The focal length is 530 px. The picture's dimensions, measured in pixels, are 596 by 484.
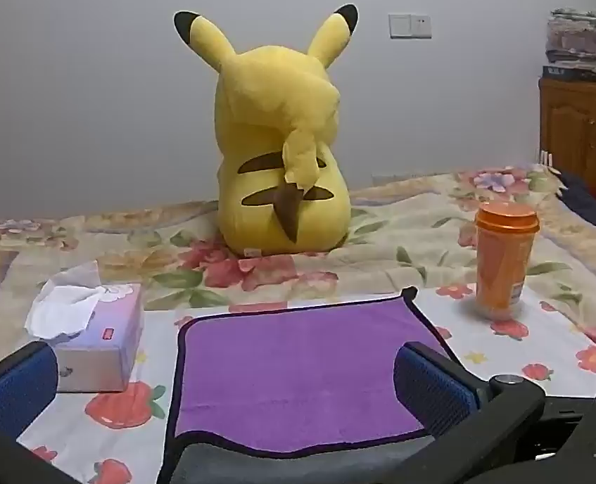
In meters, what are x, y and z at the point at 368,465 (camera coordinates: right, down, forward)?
(0.059, 0.176, 0.386)

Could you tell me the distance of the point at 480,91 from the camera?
6.561ft

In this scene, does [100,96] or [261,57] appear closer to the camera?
[261,57]

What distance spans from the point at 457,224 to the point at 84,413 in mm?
805

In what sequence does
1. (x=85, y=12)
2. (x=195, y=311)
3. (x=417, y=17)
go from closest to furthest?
(x=195, y=311), (x=85, y=12), (x=417, y=17)

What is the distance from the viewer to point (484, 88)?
199.7 cm

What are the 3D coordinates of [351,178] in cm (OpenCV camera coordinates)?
(21.1, -24.7, 203.6)

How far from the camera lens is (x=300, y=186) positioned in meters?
0.859

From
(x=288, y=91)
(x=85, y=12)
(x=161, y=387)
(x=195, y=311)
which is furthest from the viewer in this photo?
(x=85, y=12)

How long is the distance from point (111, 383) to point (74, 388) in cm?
4.2

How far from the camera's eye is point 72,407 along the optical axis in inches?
18.61

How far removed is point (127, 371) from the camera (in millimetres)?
522

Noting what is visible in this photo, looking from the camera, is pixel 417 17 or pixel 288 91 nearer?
pixel 288 91

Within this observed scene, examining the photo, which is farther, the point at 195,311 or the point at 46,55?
the point at 46,55

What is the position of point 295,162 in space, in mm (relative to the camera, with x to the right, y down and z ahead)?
(-3, -130, 851)

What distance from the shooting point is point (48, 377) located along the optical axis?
11.8 cm

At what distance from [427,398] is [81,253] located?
0.951 m

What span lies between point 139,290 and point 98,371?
0.473 feet

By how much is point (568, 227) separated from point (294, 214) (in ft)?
1.926

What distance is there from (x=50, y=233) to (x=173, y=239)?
28.1cm

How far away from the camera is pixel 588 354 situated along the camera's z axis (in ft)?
1.758

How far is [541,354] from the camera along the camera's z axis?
0.552 meters

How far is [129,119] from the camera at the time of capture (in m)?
1.805
